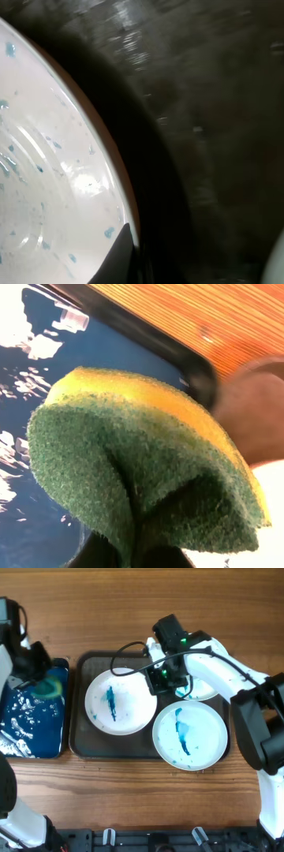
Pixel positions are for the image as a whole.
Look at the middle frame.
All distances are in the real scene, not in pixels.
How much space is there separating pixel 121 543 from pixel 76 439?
0.104 ft

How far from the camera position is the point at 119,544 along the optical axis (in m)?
0.070

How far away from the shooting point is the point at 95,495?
2.93 inches

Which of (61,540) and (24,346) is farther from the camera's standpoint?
(61,540)

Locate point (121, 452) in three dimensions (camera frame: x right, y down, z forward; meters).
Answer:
(-0.006, 0.008, 0.075)

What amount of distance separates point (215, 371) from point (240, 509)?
143mm

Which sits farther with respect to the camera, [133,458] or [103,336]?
[103,336]

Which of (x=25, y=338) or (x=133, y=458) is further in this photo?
(x=25, y=338)

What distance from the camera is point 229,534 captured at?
7.3 centimetres

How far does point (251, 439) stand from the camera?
21.9 cm

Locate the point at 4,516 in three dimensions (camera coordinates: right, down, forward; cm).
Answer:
(-10.6, 7.0, 19.4)

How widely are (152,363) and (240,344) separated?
0.071 meters

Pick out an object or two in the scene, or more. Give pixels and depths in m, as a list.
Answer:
- yellow-green sponge [141,458]: 0.074 m

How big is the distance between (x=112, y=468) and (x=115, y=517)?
0.014m

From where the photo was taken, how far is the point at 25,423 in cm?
17.8

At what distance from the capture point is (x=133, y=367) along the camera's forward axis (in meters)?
0.183

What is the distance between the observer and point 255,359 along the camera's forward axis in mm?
203

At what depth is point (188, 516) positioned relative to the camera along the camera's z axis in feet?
0.243
